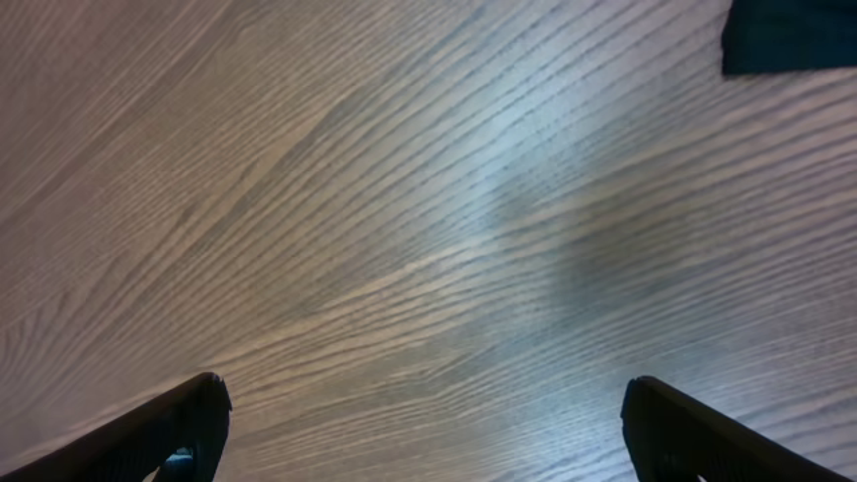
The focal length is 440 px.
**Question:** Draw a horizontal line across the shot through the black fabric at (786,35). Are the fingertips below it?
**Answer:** Yes.

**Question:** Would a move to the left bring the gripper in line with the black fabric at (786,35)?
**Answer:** no

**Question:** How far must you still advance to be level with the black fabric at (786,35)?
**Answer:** About 0.164 m.

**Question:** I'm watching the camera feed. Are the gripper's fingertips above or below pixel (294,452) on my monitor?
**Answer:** Above.

